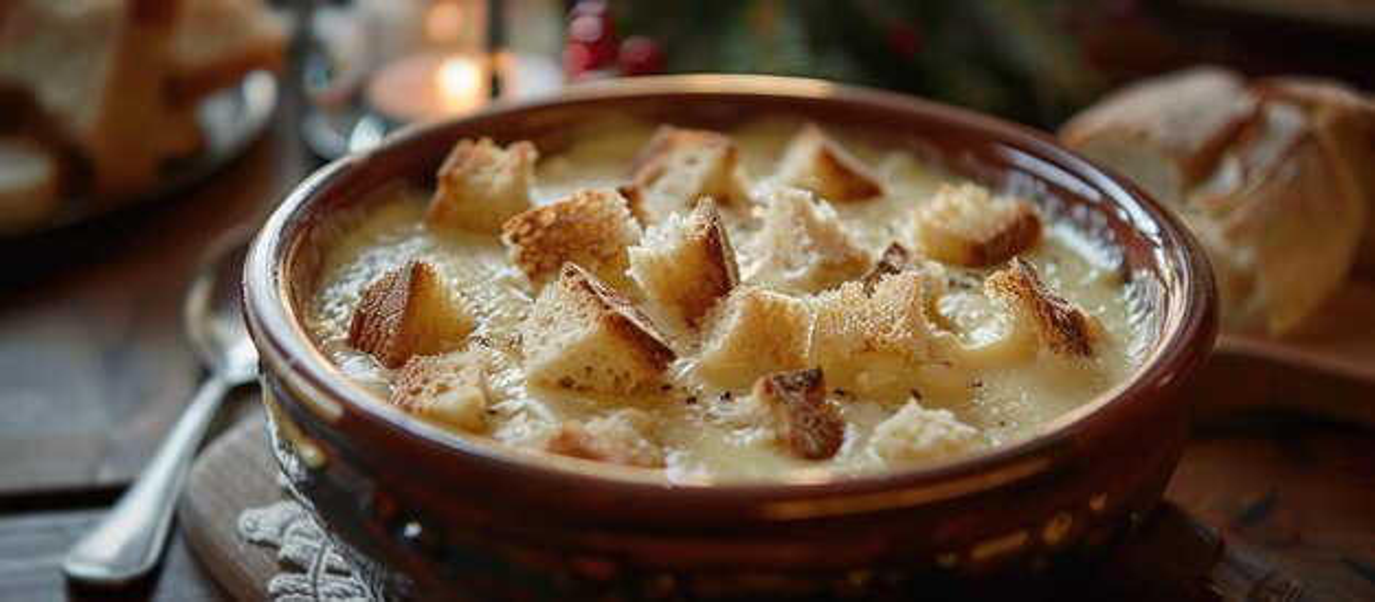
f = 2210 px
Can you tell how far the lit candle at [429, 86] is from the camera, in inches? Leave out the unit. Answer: 25.7
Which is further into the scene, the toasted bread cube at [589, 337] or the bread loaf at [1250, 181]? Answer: bread loaf
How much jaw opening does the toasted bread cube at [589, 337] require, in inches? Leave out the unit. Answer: 1.0
